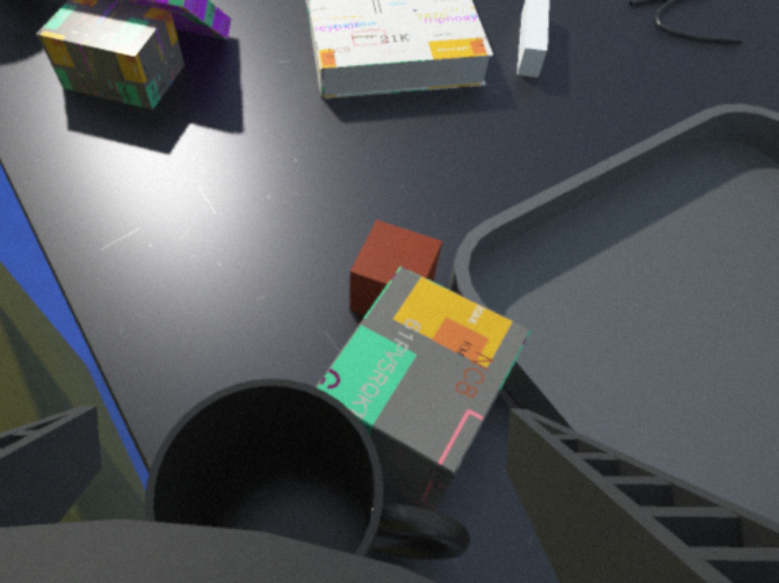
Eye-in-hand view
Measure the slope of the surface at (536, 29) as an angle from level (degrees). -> 0°.
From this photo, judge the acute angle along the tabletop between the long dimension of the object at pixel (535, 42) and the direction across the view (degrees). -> 81°.
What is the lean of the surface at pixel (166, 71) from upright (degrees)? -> 0°.
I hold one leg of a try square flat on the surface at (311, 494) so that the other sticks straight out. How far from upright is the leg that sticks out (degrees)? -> 0°.
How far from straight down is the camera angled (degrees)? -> 34°.
